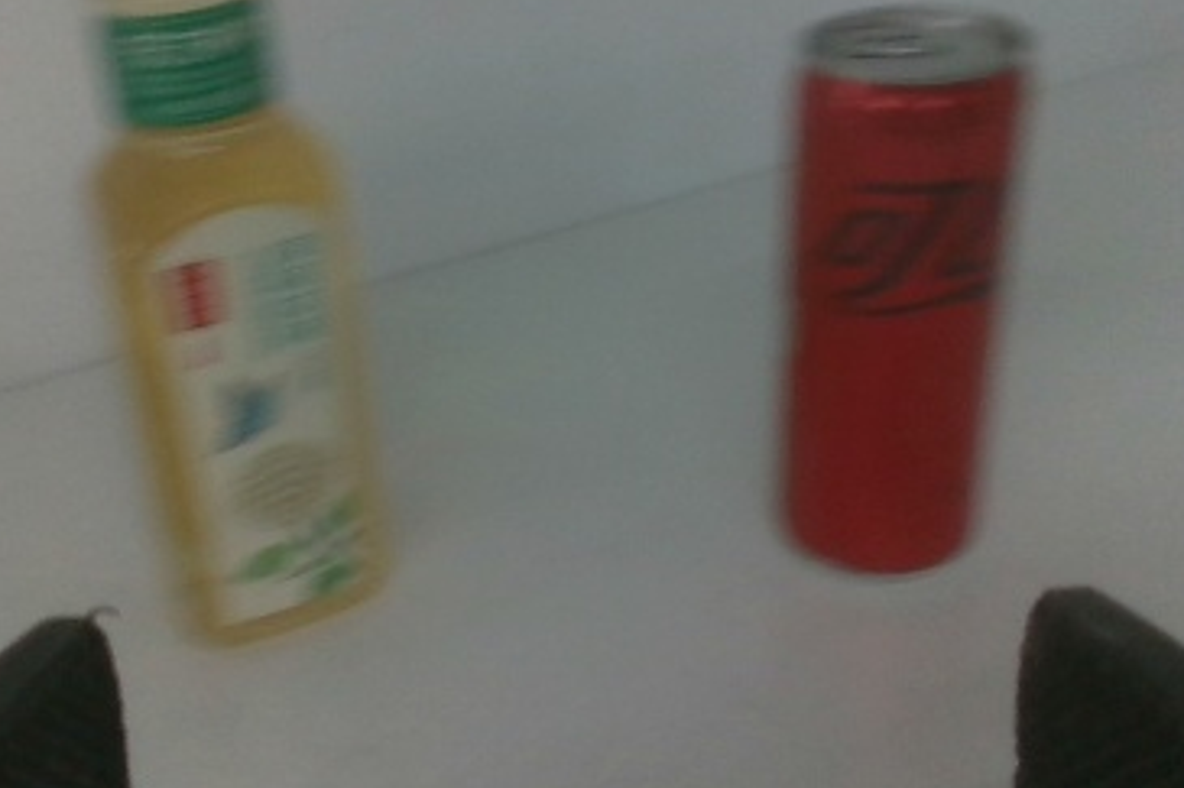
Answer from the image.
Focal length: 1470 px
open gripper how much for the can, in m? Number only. 0.050
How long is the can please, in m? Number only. 0.154
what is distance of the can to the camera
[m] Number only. 0.365
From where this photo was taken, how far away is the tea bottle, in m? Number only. 0.369
